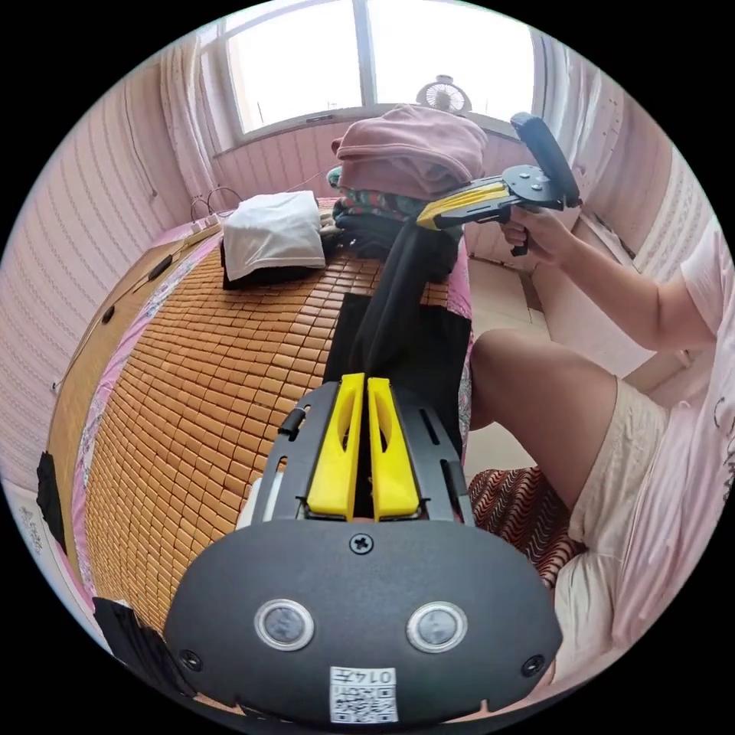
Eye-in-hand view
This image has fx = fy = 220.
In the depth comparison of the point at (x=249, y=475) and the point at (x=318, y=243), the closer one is the point at (x=249, y=475).
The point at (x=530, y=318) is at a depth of 105.4 centimeters.
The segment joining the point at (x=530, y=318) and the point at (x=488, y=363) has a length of 110.6 centimeters.
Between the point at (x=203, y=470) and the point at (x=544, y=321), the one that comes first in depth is the point at (x=203, y=470).
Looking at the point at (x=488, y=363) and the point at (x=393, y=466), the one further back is the point at (x=488, y=363).
